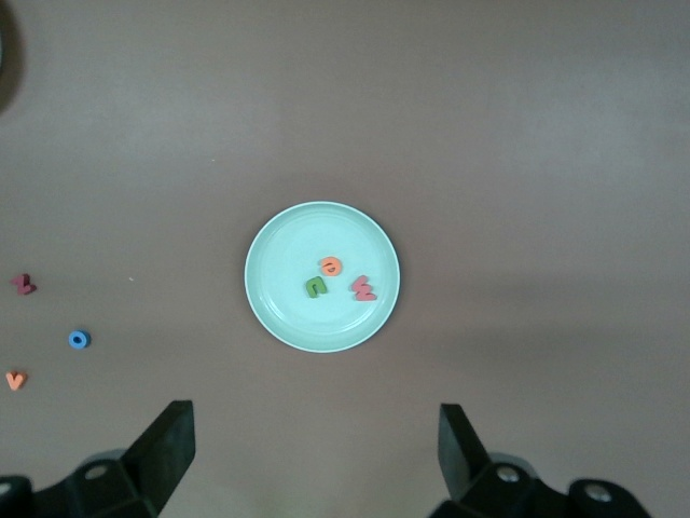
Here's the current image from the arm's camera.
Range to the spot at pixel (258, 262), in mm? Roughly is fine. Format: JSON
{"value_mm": 542}

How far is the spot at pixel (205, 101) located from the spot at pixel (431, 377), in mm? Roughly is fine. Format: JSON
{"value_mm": 471}

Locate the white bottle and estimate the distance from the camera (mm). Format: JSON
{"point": null, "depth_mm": null}

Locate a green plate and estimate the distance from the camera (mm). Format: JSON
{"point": [283, 302], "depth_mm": 560}

